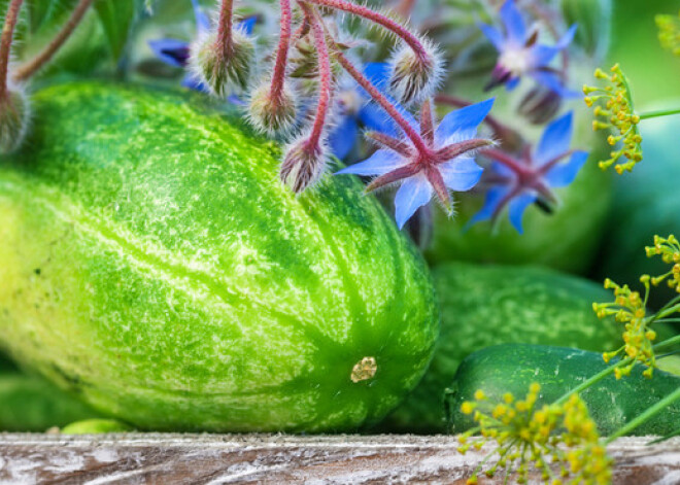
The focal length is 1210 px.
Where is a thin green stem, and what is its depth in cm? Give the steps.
Location: (592, 380)
Endpoints: (553, 403), (631, 358)
Span in the image = sqrt((631 - 553)**2 + (403 - 358)**2) = 90 px
True span ~ 1.4 cm
Distance = focal length * true span / span in the image = 1210 * 1.4 / 90 = 18.8 cm
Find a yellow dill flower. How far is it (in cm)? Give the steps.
Location: (616, 118)
Endpoints: (601, 69), (629, 171)
Span in the image = sqrt((629 - 601)**2 + (171 - 69)**2) = 106 px
True span ~ 1.8 cm
Distance = focal length * true span / span in the image = 1210 * 1.8 / 106 = 20.5 cm
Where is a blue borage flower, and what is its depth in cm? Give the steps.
Location: (428, 161)
Endpoints: (368, 189), (491, 105)
Span in the image = sqrt((491 - 368)**2 + (189 - 105)**2) = 149 px
True span ~ 2.7 cm
Distance = focal length * true span / span in the image = 1210 * 2.7 / 149 = 21.9 cm
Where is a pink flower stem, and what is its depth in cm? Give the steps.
Location: (381, 101)
Endpoints: (335, 49), (429, 151)
Span in the image = sqrt((429 - 335)**2 + (151 - 49)**2) = 139 px
True span ~ 2.5 cm
Distance = focal length * true span / span in the image = 1210 * 2.5 / 139 = 21.8 cm
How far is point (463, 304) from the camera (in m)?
0.27
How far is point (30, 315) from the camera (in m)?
0.24
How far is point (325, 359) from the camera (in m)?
0.21
